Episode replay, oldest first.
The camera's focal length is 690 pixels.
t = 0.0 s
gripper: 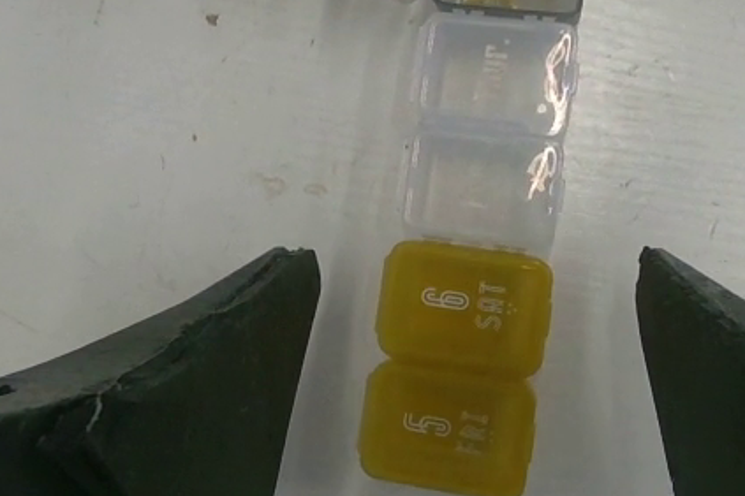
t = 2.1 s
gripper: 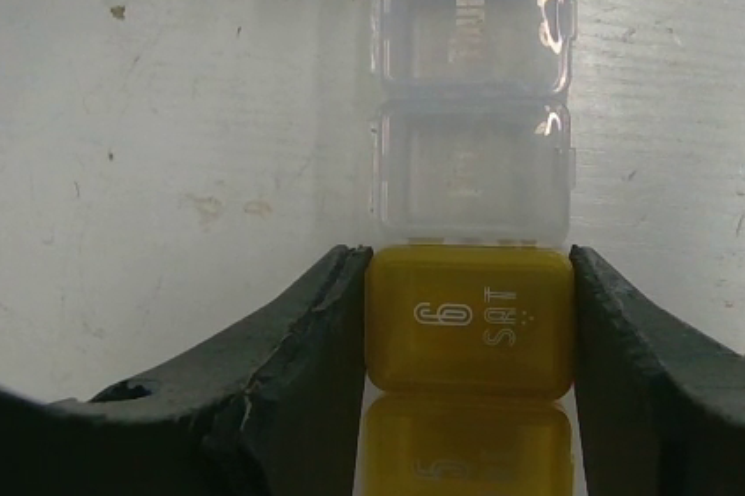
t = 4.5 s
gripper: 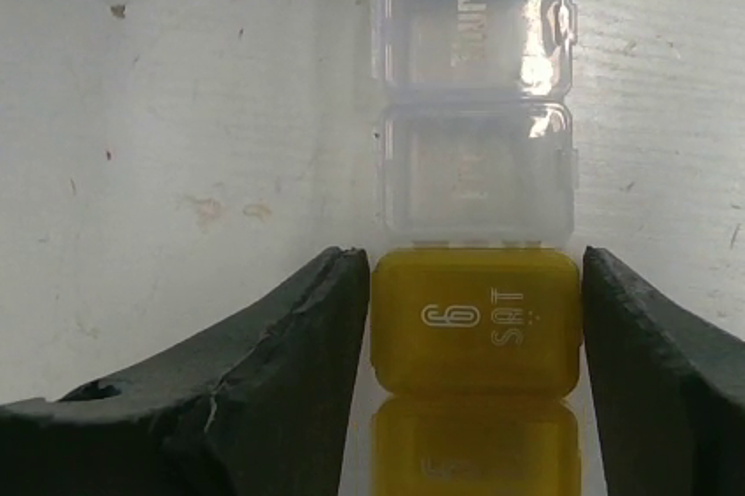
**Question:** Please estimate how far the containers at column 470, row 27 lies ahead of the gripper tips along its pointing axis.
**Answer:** about 0.029 meters

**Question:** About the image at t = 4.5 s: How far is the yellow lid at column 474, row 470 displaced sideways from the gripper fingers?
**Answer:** right by 0.001 meters

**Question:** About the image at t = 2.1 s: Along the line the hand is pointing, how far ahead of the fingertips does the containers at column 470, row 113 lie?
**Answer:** about 0.015 meters

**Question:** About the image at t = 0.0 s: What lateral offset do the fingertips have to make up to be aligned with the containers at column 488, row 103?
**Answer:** right by 0.004 meters

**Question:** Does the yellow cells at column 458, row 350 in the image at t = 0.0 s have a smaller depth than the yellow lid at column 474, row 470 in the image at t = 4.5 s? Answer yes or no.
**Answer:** no

